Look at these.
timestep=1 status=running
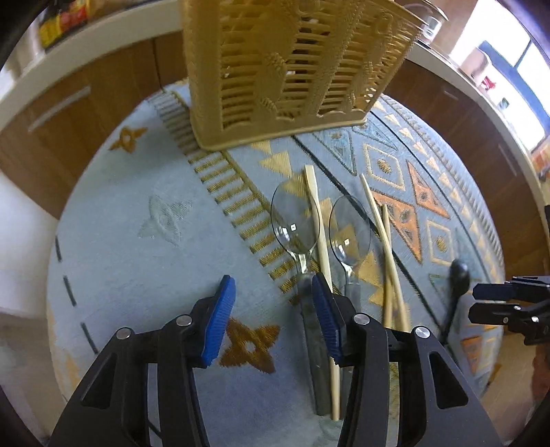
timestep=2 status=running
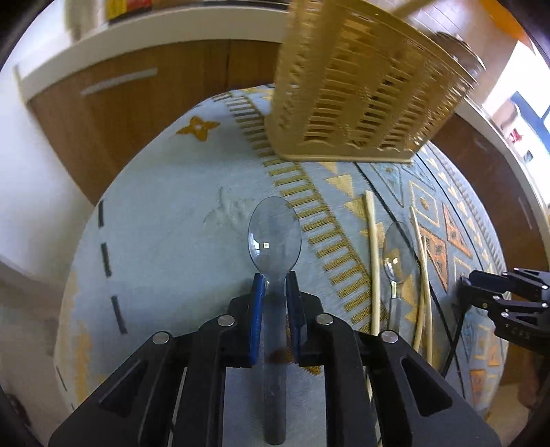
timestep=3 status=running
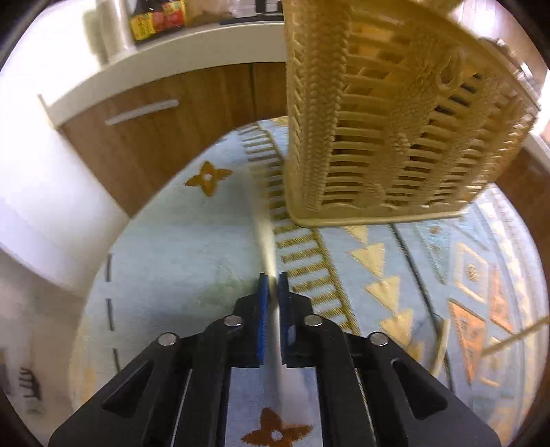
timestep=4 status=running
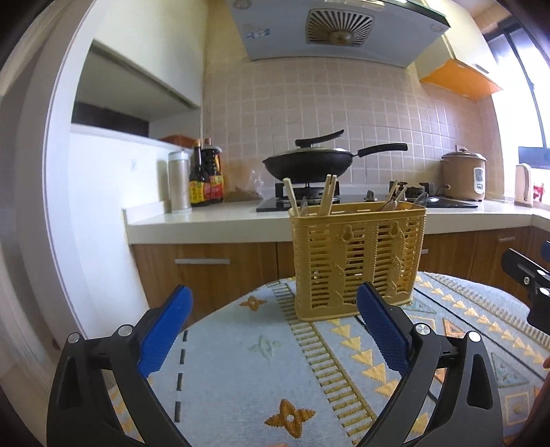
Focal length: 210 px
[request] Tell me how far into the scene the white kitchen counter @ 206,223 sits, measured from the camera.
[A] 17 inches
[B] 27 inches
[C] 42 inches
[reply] A
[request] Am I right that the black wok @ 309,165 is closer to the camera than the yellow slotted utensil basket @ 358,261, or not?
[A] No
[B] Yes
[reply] A
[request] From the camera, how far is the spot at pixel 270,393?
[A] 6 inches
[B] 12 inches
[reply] A
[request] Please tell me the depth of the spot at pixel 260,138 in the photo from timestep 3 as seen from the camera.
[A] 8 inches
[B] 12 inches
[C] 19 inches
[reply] A
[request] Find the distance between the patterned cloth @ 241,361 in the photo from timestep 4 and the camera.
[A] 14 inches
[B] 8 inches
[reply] B
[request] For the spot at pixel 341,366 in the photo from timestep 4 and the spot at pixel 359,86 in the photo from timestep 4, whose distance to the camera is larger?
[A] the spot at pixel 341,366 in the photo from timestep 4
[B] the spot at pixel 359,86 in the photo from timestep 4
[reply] B
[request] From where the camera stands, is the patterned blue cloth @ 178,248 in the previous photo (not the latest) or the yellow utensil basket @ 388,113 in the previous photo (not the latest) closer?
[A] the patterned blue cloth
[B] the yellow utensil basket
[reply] B
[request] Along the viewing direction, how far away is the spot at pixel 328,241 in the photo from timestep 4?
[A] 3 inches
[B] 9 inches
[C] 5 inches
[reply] B
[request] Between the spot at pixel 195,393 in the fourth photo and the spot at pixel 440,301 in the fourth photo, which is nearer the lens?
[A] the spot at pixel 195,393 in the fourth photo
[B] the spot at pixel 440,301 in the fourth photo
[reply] A
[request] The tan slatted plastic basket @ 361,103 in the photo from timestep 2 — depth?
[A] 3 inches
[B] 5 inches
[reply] B
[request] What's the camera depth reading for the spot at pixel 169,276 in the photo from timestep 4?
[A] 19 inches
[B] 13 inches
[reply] A
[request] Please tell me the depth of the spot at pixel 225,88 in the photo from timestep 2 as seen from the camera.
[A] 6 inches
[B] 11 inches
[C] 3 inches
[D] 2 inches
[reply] B
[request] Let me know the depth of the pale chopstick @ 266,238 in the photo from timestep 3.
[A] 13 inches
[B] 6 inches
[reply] B
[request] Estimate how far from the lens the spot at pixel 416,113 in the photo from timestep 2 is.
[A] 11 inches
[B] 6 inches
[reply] B
